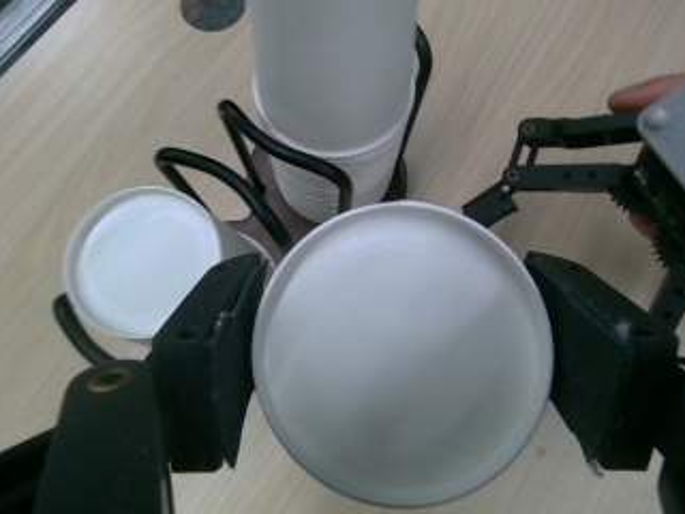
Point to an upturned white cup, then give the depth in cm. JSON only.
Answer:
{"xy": [403, 348], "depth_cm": 8.4}

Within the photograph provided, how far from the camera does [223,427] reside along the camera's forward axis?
2.94 inches

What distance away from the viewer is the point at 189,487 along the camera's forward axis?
27.6 cm

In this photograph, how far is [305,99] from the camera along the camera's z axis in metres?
0.18

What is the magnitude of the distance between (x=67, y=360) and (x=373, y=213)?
0.924 feet

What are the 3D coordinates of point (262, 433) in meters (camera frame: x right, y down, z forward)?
(-0.049, 0.108, 0.284)

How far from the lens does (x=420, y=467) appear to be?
0.08m

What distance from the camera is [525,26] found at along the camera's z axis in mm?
357

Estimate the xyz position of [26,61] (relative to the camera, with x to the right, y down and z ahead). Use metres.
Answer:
(-0.230, -0.143, 0.339)

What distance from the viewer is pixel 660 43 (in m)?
0.36

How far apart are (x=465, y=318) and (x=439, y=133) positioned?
0.27 m

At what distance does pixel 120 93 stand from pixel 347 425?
0.34 m

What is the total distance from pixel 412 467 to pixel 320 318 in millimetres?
30

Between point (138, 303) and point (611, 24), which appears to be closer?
point (138, 303)

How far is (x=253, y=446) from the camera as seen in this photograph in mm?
282

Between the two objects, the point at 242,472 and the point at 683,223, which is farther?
the point at 242,472

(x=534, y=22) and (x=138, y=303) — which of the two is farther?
(x=534, y=22)

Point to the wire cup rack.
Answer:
(260, 187)

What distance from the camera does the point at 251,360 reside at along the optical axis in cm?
8.9
